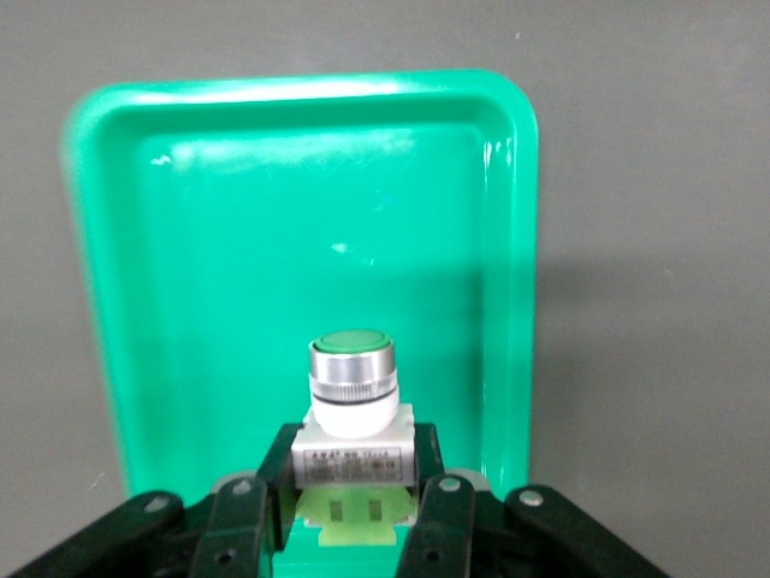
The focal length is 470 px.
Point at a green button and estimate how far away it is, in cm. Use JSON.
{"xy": [362, 340], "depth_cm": 14.9}
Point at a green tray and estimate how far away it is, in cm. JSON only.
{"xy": [260, 216], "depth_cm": 29.5}
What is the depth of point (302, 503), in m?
0.141
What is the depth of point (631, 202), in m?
0.291
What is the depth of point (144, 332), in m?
0.304
